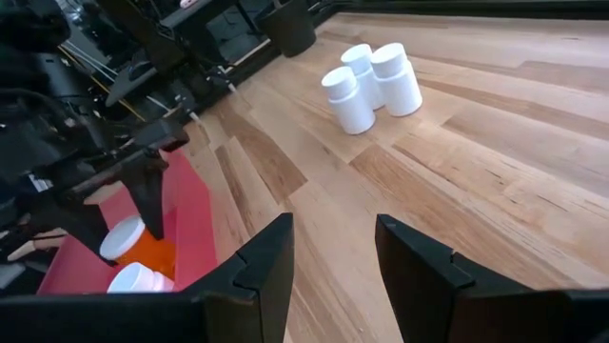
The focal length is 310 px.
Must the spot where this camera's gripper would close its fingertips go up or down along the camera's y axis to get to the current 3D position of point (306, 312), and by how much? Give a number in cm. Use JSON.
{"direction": "down", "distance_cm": 9.4}

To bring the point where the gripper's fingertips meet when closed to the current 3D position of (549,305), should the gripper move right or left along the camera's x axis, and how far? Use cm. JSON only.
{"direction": "right", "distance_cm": 1.9}

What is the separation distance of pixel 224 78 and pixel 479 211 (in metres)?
0.64

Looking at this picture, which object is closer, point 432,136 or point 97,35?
point 432,136

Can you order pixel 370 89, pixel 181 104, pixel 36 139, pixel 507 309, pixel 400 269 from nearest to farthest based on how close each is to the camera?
pixel 507 309 → pixel 400 269 → pixel 36 139 → pixel 370 89 → pixel 181 104

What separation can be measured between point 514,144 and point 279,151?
275 mm

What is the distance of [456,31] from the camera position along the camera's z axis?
42.0 centimetres

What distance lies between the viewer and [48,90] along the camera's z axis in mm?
275

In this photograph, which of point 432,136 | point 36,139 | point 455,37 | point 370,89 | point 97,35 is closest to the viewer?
point 36,139

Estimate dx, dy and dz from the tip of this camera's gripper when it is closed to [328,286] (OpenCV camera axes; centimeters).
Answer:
(0.5, 7.5, 14.0)

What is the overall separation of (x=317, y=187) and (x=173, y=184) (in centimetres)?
22.0

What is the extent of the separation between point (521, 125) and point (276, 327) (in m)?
0.28

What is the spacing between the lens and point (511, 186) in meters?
0.23

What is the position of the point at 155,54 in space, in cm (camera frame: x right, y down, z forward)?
(-30.1, -22.7, 59.6)

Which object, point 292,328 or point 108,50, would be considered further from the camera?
point 108,50

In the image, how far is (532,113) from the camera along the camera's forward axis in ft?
0.88

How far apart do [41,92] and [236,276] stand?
0.32m

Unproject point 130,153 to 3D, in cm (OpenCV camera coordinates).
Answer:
(-16.4, -1.6, 27.9)

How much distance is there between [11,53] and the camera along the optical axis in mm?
257

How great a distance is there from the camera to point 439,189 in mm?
261

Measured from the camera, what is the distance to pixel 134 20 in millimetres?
552

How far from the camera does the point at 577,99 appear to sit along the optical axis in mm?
256

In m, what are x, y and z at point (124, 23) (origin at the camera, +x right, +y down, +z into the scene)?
(-0.334, -0.266, 0.547)

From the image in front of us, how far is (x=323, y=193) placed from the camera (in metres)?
0.33

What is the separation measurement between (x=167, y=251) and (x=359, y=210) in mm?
192

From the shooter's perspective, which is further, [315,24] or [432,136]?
[315,24]

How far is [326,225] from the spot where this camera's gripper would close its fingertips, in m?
0.19
